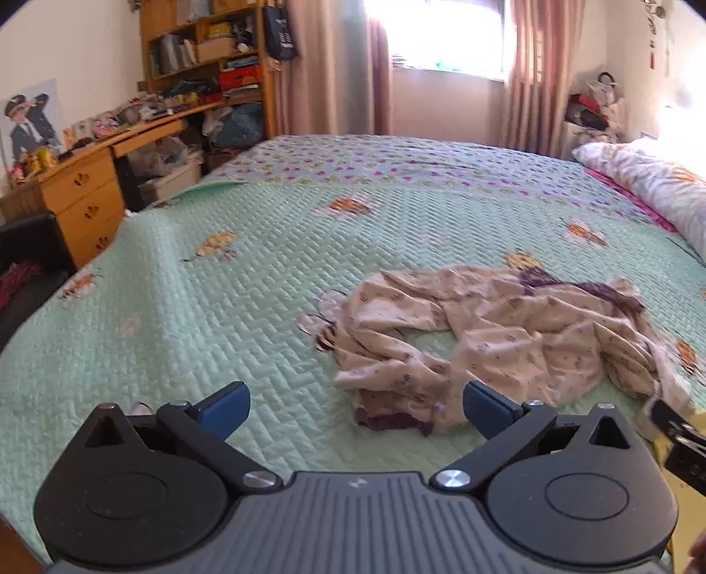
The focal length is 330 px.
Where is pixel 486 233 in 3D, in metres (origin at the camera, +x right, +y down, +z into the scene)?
(0.264, -0.145, 0.626)

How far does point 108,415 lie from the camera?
0.073 metres

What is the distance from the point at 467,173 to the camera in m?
0.988

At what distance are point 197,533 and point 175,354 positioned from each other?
36.7 centimetres

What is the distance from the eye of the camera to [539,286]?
46.2 cm

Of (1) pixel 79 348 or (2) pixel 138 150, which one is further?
(2) pixel 138 150

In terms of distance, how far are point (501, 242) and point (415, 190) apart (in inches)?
12.44

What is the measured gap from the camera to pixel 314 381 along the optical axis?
1.159 ft

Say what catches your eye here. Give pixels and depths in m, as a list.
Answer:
- desk drawers (84, 212): 0.995 m
- green quilted bedspread (212, 309): 0.454 m

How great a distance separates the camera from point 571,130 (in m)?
1.659

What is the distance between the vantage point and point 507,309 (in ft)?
1.254

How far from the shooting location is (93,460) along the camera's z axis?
53 mm

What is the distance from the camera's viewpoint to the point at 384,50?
1.731 metres

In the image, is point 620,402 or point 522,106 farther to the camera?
point 522,106

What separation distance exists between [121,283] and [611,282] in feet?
2.970

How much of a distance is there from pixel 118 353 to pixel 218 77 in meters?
2.128

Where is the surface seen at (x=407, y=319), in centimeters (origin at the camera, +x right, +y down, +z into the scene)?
(6.0, 1.7, 39.3)

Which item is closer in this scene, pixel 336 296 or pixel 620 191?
pixel 336 296
